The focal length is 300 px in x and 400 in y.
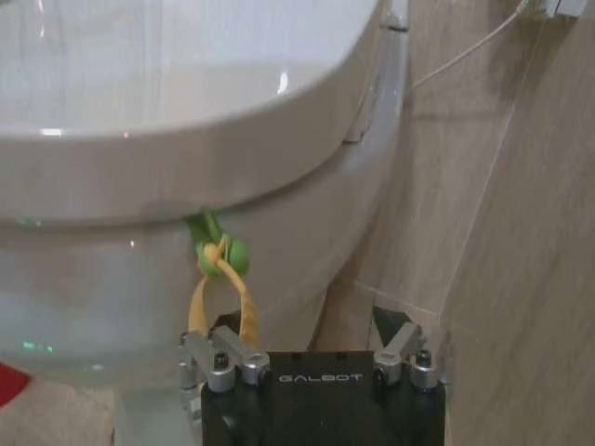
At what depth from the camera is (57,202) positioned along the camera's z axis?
14.8 cm

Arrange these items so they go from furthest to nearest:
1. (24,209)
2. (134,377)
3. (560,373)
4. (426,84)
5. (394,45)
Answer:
(426,84)
(394,45)
(560,373)
(134,377)
(24,209)

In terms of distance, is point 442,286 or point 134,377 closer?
point 134,377

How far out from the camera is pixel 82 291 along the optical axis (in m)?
0.173

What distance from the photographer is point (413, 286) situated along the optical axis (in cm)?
83.0

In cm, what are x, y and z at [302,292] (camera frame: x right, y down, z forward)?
(0.1, 4.9, 30.8)

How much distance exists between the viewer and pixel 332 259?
346 millimetres

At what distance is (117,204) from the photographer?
6.28 inches

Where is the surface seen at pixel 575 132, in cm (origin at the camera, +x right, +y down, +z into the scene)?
(39.5, -10.4, 43.1)

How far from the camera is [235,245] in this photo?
204 mm

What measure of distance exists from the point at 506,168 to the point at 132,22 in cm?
69.7

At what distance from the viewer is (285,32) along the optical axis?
28.1cm

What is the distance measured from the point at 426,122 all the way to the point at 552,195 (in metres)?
0.333

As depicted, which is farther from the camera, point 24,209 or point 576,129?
point 576,129

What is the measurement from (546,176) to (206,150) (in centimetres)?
54.1

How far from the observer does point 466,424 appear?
0.535 m

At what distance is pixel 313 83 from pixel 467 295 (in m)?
0.606

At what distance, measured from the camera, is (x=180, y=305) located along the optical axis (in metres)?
0.201

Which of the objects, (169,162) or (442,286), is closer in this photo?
(169,162)

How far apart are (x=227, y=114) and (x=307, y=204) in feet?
0.363

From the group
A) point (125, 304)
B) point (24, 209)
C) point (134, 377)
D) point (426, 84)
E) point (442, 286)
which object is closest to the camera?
point (24, 209)

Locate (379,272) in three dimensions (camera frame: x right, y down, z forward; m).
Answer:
(0.225, 0.095, 0.862)

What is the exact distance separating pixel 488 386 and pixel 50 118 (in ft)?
1.988
